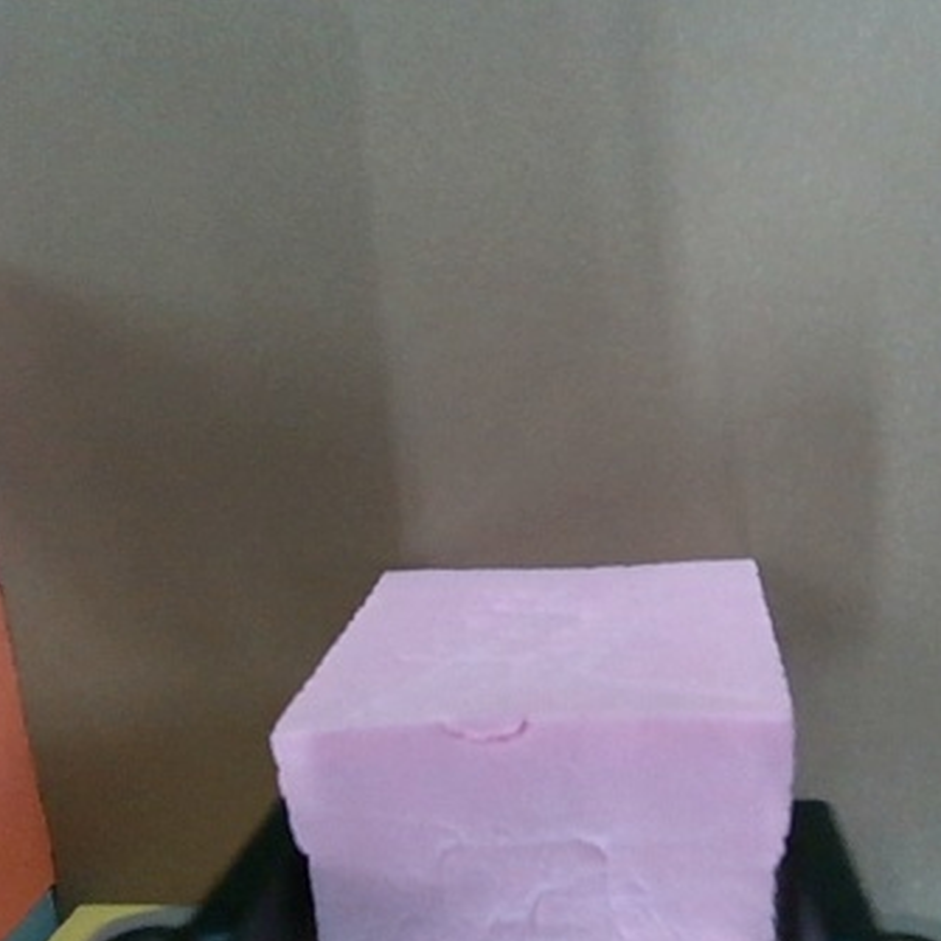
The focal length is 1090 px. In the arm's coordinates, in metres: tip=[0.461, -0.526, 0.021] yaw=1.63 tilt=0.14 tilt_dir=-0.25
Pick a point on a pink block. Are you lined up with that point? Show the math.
Pink block: pixel (535, 765)
Where the gripper would land: (552, 886)
Error right in the picture ≈ 0.001 m
Error up in the picture ≈ 0.035 m
Picture right, in the arm's axes = (cos(yaw), sin(yaw)) = (cos(1.63), sin(1.63)) = (-0.059, 0.998)
Picture up, in the arm's axes = (-sin(yaw), cos(yaw)) = (-0.998, -0.059)
Move = error right × picture right + error up × picture up = 0.001 × (-0.059, 0.998) + 0.035 × (-0.998, -0.059) = (-0.035, -0.001) m
Target = tip + move = (0.461, -0.526) + (-0.035, -0.001) = (0.426, -0.527) m
Distance to move = √((-0.035)² + (-0.001)²) = 0.035 m
Lined up (within 0.02 m)? 0.035 ≥ 0.02, so no
